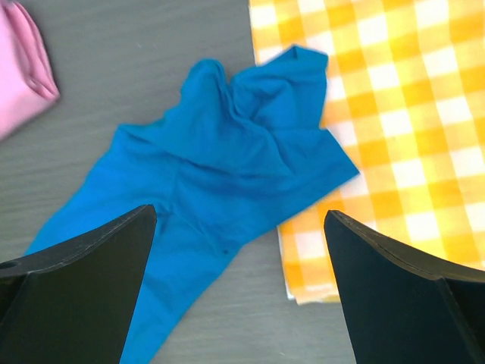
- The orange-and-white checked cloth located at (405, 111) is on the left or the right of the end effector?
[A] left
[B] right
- B
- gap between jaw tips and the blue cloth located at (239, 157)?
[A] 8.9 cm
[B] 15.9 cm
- B
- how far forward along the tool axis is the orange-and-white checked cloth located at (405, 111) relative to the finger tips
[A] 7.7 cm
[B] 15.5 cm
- B
